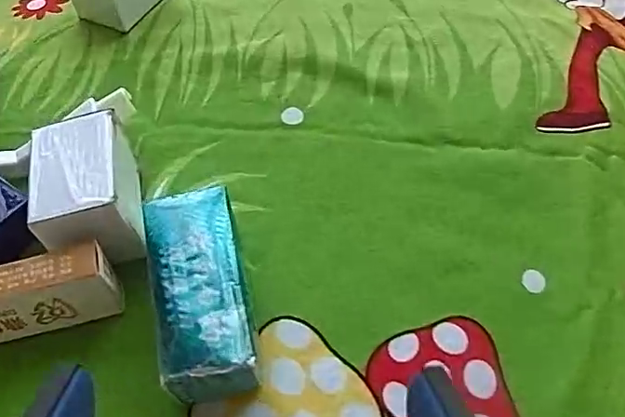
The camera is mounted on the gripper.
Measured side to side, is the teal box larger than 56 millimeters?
No
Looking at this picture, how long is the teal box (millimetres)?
73 millimeters or so.
